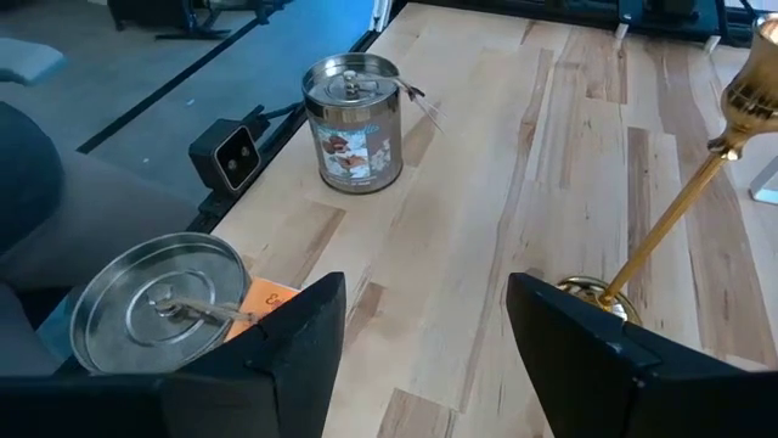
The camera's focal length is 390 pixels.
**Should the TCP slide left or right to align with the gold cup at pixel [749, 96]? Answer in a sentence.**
Aligning the TCP with the gold cup at pixel [749, 96] requires a shift to the right.

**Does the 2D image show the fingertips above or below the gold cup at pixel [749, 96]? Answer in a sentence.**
In the 2D image, the fingertips are below the gold cup at pixel [749, 96].

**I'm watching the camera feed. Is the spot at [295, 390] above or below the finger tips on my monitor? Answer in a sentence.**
In the photo, the spot at [295, 390] is below the finger tips.

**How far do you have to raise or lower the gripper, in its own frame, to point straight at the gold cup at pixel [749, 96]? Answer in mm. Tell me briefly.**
It's 48mm up.

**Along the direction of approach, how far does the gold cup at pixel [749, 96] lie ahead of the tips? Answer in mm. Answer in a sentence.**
Ignoring sideways offset, the gold cup at pixel [749, 96] is ahead of the fingertips along the tool axis by 40mm.

